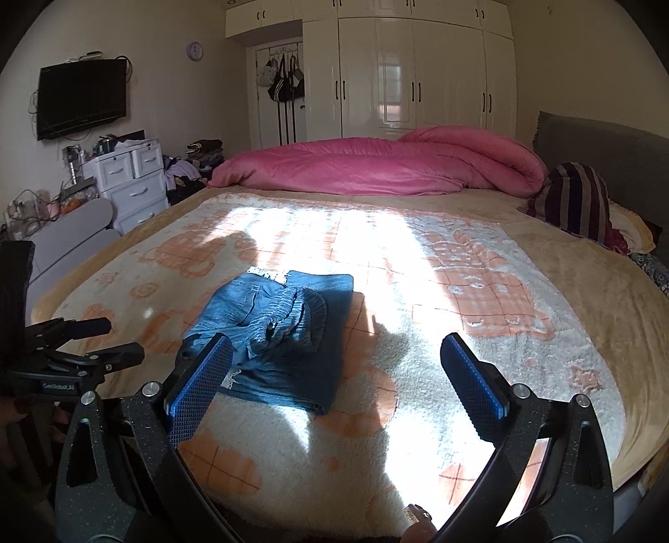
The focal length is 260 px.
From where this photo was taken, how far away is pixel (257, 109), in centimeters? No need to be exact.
298 cm

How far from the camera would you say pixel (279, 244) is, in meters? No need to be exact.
0.56 m

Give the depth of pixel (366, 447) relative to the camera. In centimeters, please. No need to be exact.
19 cm

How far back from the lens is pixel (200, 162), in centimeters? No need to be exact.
203 cm

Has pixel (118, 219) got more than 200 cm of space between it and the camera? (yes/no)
no

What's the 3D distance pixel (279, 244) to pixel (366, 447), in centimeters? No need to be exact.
45 cm

